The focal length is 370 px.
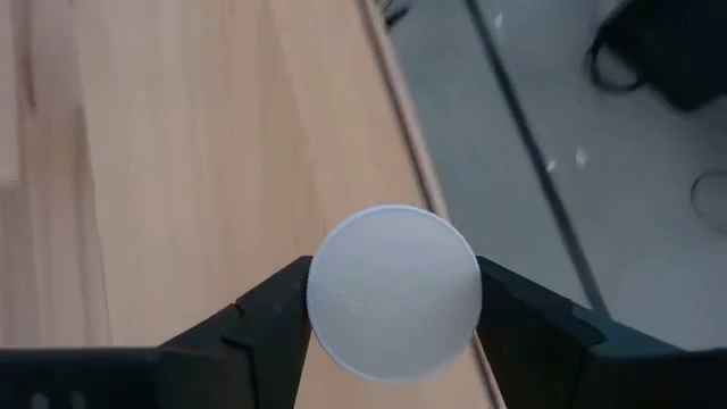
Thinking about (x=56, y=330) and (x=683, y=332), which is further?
(x=683, y=332)

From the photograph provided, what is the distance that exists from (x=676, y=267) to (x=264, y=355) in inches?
75.04

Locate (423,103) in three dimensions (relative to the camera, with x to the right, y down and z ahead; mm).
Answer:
(234, -395, 1394)

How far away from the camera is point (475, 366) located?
237 millimetres

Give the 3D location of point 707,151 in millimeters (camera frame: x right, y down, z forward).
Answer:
(1607, -263, 1694)

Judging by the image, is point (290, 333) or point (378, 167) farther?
point (378, 167)

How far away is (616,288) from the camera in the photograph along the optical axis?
1.354m

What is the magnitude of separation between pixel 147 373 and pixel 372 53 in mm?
293

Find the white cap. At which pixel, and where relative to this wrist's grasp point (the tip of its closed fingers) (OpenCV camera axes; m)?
(394, 291), offset (-0.002, 0.002, -0.019)

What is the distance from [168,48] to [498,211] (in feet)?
4.073

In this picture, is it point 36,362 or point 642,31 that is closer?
point 36,362

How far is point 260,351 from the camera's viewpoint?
0.062 meters

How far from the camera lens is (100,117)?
0.723ft

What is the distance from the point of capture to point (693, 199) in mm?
1585

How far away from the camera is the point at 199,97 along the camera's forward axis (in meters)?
0.241

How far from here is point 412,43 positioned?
57.79 inches

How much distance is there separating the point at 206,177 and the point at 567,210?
57.77 inches

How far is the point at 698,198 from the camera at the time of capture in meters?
1.594
